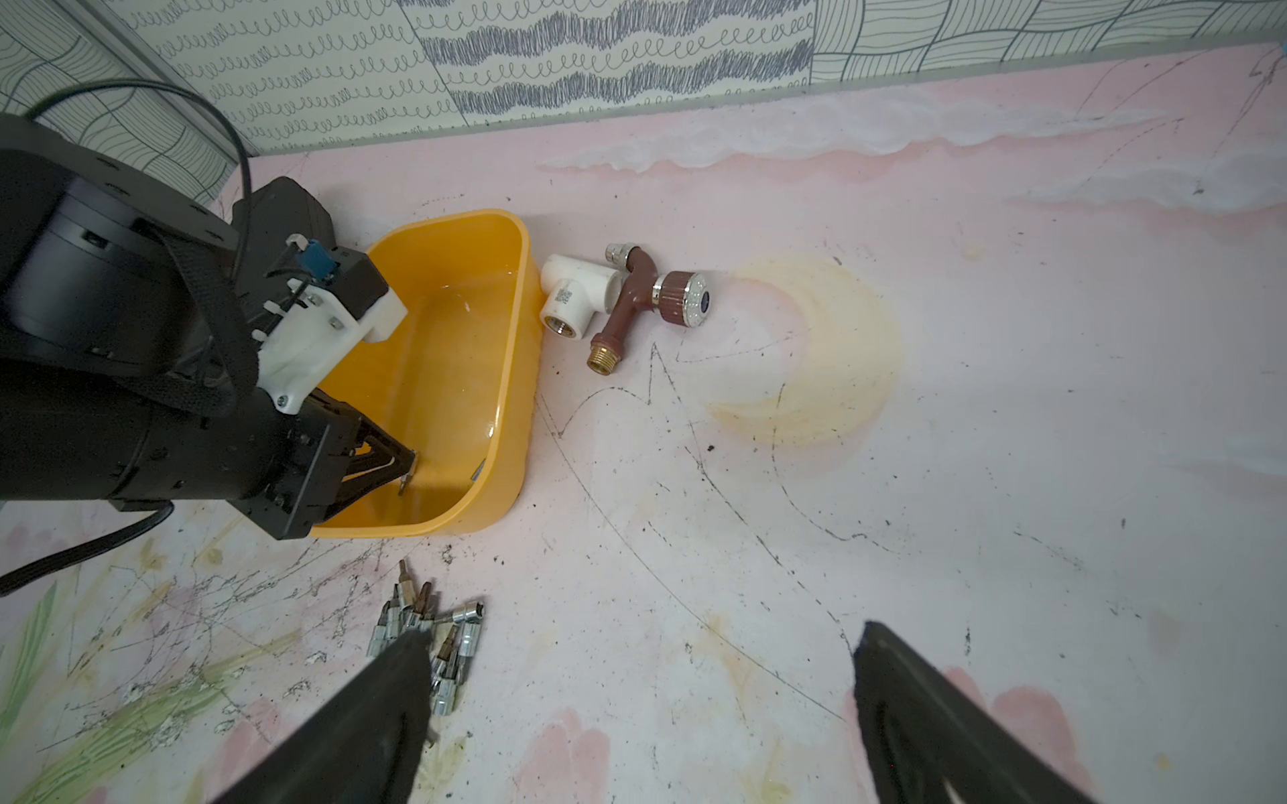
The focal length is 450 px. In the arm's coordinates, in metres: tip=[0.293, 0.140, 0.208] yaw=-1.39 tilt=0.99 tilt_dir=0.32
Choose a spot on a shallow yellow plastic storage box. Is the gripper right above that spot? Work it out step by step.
Shallow yellow plastic storage box: at (513, 419)
Where the gripper would land: (712, 660)
Offset right in the image: about -0.118 m
Offset up in the image: about 0.131 m
Image right, in the arm's axes = (cos(yaw), sin(yaw)) = (cos(-1.39), sin(-1.39)) = (0.180, -0.984)
Image up, in the arm's axes = (-sin(yaw), cos(yaw)) = (0.984, 0.180)
Move = offset right * image right + offset up * image up = -0.118 * (0.180, -0.984) + 0.131 * (0.984, 0.180) = (0.108, 0.140) m
Goal = tip + move = (0.293, 0.140) + (0.108, 0.140) = (0.401, 0.280) m
Length of the move = sqrt(0.108^2 + 0.140^2) = 0.177 m
Lined up (within 0.02 m)? 0.177 >= 0.02, so no
